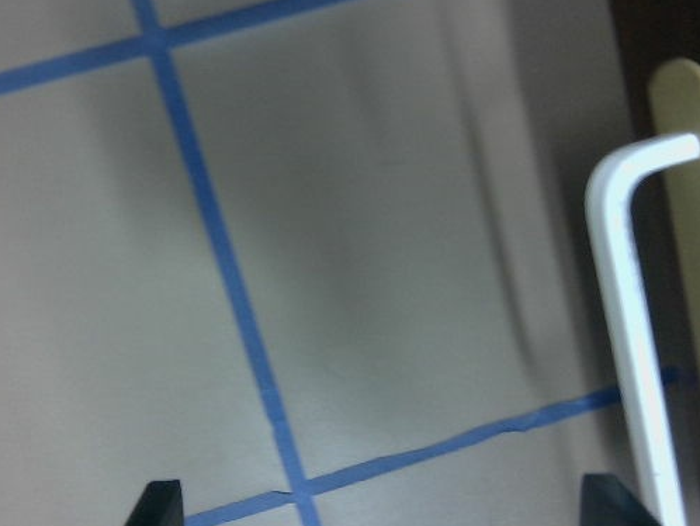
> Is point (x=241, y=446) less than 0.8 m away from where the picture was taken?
yes
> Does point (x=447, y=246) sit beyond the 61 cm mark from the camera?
no
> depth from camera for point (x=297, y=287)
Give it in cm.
34.1 cm
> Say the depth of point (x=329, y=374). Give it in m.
0.350 m
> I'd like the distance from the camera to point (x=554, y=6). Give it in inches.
13.2 in
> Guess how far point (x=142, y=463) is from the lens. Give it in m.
0.345 m
